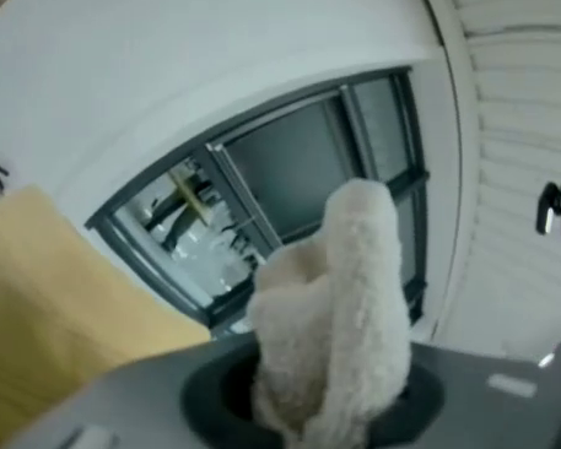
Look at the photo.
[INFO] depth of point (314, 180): 1.2 metres
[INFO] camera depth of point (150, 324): 0.4 metres
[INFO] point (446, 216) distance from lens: 1.3 metres
